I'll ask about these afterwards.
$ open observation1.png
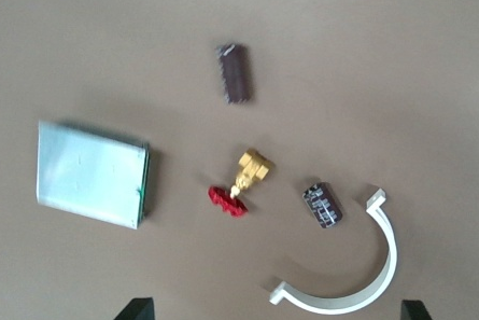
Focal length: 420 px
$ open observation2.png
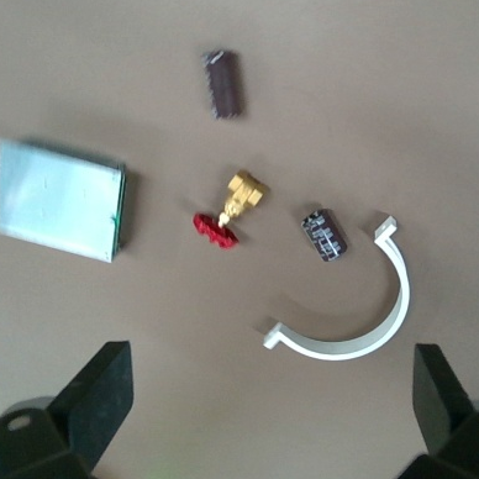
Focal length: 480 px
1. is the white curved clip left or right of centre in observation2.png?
right
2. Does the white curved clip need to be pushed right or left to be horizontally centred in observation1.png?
left
